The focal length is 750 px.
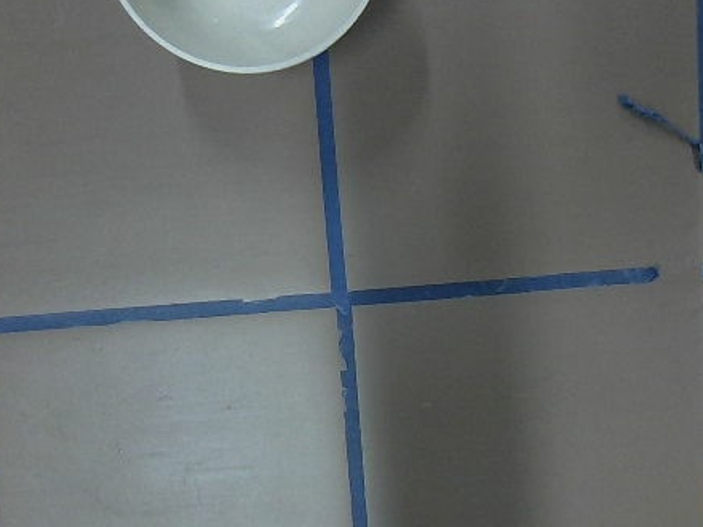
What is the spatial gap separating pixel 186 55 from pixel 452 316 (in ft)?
0.720

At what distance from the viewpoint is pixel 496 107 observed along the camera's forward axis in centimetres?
45.9

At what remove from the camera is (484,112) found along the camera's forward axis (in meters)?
0.460

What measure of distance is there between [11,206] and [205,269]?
12.1 centimetres

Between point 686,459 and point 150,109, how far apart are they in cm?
41.1

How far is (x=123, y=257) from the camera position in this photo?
472mm

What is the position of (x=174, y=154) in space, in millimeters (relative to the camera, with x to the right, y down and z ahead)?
(-107, -66, 465)

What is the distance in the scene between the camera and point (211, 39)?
1.430 ft

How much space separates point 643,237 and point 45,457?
0.405m

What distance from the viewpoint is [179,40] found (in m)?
0.413

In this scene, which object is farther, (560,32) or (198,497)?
(198,497)

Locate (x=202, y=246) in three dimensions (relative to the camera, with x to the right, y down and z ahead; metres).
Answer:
(-0.092, -0.010, 0.470)

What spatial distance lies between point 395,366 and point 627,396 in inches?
6.08

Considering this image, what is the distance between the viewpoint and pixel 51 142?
0.465 m

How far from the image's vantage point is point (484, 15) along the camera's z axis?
1.488ft

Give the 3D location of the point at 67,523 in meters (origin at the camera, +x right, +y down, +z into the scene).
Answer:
(-0.182, 0.168, 0.487)

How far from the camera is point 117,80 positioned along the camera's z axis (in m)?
0.460

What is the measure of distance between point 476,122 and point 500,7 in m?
0.069

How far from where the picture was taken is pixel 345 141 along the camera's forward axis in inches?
18.22
